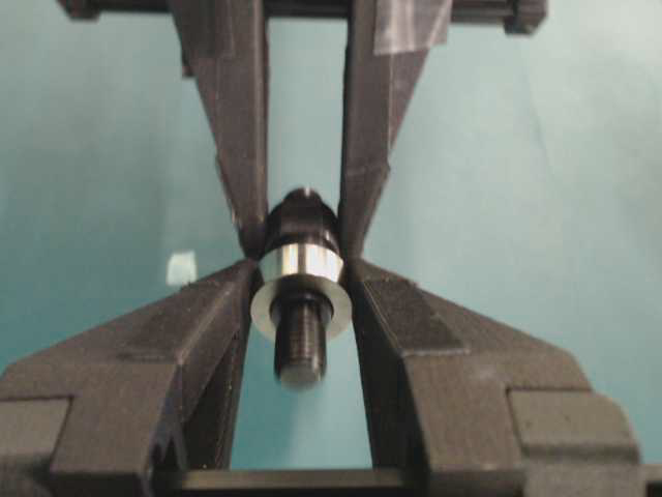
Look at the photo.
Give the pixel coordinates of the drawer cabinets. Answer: I'd need a view that shows the drawer cabinets, and this one doesn't.
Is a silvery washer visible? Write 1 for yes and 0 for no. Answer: 1
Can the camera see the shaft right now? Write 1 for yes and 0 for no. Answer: 1
